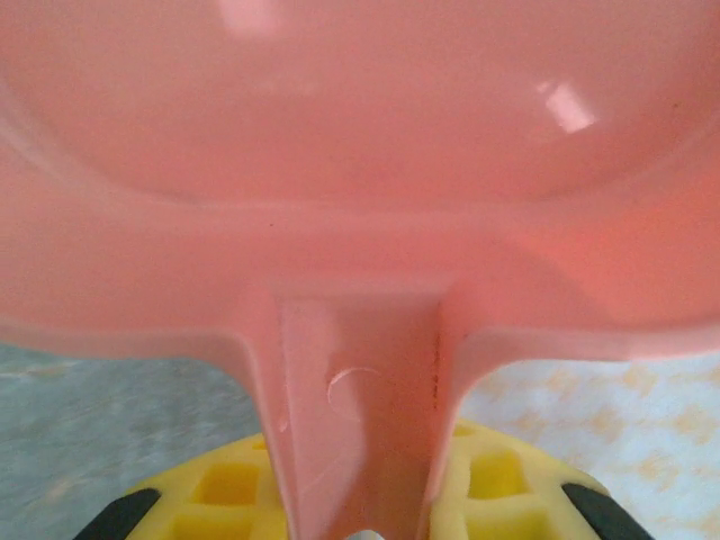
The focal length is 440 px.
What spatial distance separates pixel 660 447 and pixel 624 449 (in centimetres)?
5.0

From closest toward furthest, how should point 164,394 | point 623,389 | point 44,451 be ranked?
1. point 44,451
2. point 164,394
3. point 623,389

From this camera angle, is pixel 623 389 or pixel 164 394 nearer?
pixel 164 394

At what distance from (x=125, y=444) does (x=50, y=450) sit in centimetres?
6.8

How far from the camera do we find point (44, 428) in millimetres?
366

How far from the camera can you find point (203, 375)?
1.701 feet

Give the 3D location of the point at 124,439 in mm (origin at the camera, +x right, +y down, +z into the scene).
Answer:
(-222, 162, 423)

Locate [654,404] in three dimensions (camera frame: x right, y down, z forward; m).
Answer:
(0.492, 0.219, 0.719)

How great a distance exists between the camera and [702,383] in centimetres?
70.1

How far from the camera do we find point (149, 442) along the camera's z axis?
1.460 feet

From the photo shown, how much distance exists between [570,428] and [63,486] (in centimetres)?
74.2

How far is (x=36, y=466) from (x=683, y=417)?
2.796ft

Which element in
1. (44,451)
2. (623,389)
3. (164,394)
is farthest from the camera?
(623,389)

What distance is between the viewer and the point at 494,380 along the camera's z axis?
0.862 meters

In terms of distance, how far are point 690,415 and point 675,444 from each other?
5.2 cm

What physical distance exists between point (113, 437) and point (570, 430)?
2.321 feet

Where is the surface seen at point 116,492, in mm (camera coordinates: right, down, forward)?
(-222, 206, 409)

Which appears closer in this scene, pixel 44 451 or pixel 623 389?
pixel 44 451

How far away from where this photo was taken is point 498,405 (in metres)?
0.838

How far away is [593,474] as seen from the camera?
28.33 inches

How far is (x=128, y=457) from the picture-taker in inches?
16.73

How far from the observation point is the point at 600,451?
728mm
